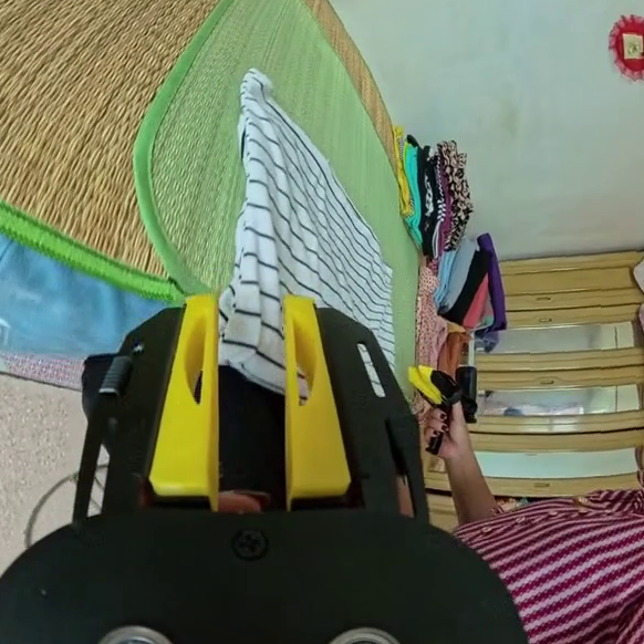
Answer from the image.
Q1. Work out how far the spot at 336,476 is from the spot at 506,323. (in inches)
A1. roughly 71.2 in

Q2. Measure the spot at 27,481 to the spot at 447,260, straight line. (in inches)
A2. roughly 70.8 in

Q3. Estimate the distance from the camera to the spot at 506,323. (in inches)
A3. roughly 61.9 in

Q4. Please tell me the depth of the spot at 336,476 as seen from the camera. (in inches)
A4. roughly 2.7 in

